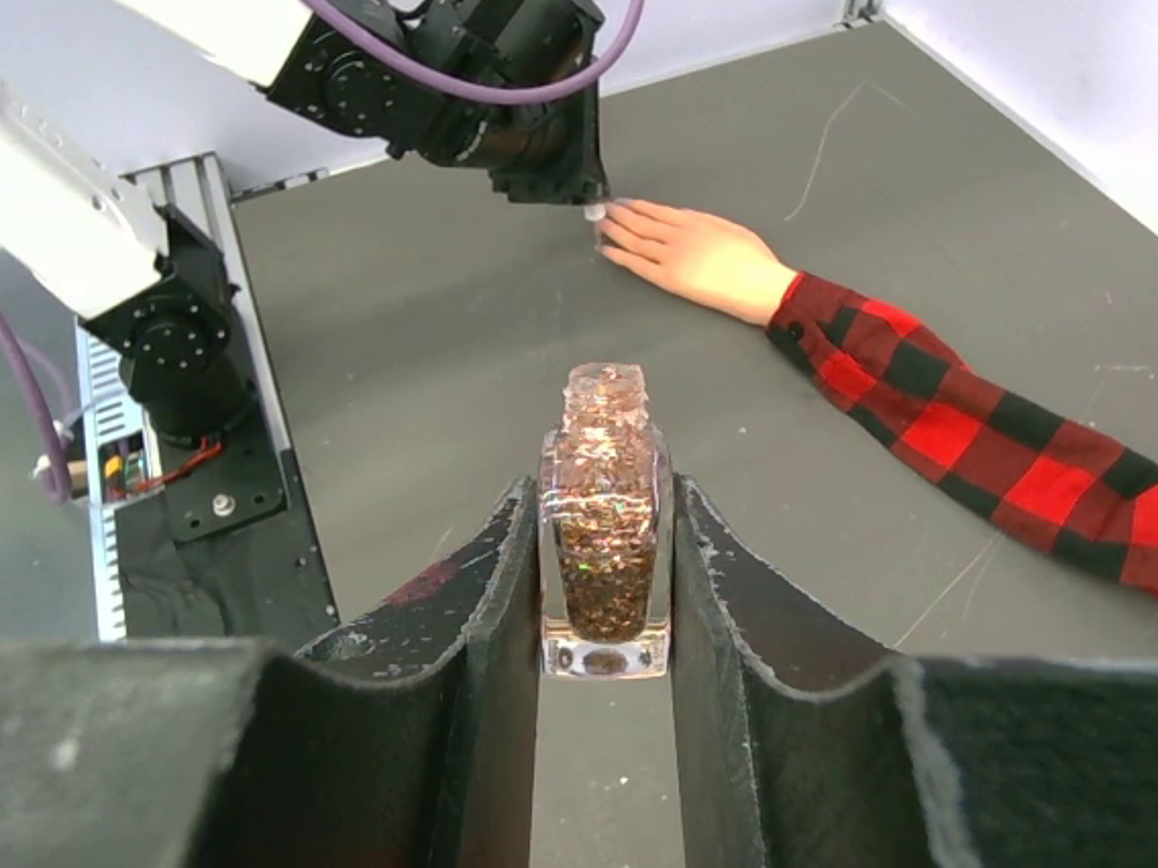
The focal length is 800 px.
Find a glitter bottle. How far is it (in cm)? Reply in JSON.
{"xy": [606, 471], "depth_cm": 11.9}
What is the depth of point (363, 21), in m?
0.381
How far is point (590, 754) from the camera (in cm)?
42.8
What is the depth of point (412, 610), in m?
0.086
